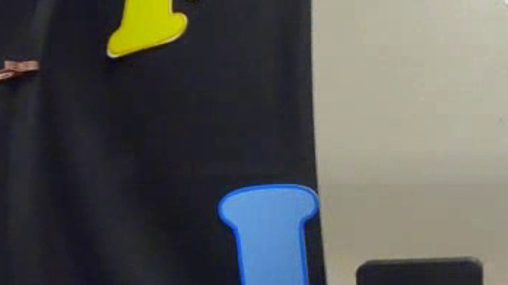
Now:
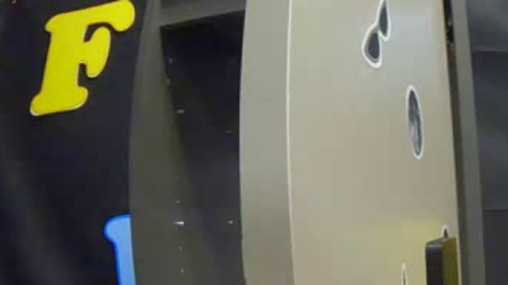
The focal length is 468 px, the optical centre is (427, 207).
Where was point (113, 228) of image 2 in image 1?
[233, 205]
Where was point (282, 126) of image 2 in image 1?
moved
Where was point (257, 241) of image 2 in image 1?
moved
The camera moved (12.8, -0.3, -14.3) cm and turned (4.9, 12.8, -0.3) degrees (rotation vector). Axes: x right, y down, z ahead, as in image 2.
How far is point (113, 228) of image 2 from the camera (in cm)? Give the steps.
In image 1: (233, 205)
Lens distortion: too large to triangulate
Estimated depth ≈ 68.6 cm
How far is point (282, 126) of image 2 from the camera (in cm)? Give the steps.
In image 1: it moved, so can't triangulate
Estimated depth ≈ 11.9 cm
